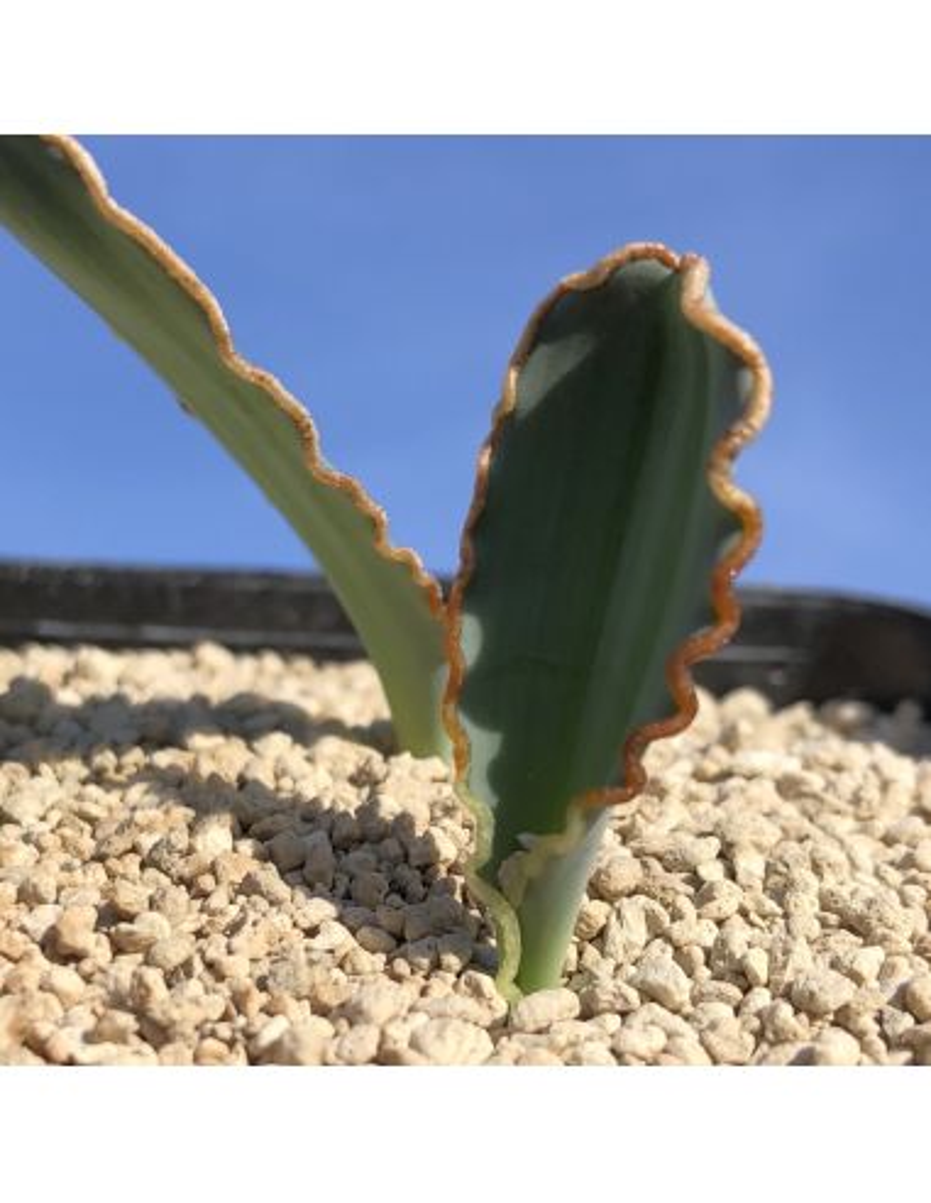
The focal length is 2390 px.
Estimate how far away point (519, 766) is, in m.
0.172
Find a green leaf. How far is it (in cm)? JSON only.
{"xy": [592, 575], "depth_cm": 17.0}
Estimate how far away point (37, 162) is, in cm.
17.9
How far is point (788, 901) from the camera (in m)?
0.182
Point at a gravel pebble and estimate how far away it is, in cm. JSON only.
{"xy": [543, 1011], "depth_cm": 16.5}
